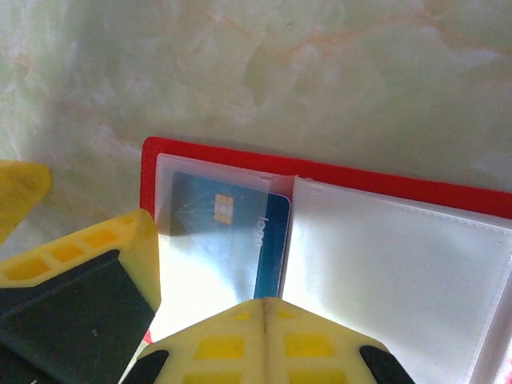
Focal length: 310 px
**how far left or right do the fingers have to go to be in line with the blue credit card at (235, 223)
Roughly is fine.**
1cm left

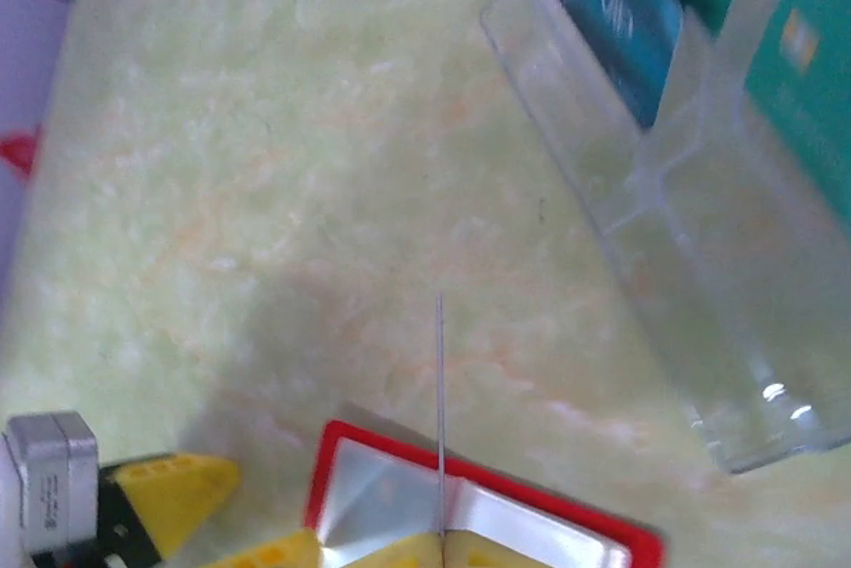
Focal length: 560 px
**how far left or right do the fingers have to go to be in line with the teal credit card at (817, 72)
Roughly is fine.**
9cm right

